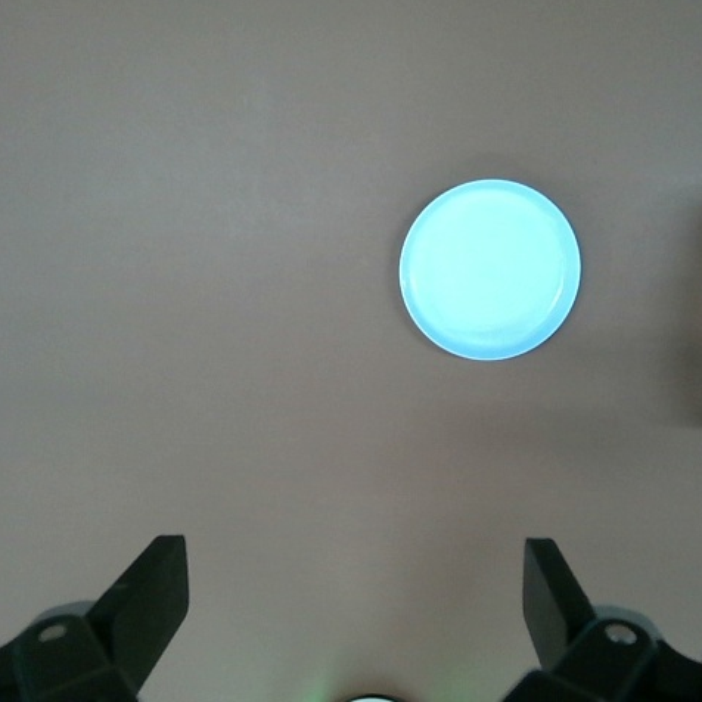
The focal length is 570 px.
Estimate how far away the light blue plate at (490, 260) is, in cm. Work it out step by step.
Real span ≈ 18.5 cm
Edge pixels: (400, 269), (580, 269)
Span in the image = 580 - 400 = 180 px
Depth = focal length × real span / span in the image = 570 × 18.5 / 180 = 58.6 cm
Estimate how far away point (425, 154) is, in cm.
59.4
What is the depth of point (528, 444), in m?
0.64
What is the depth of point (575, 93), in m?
0.58
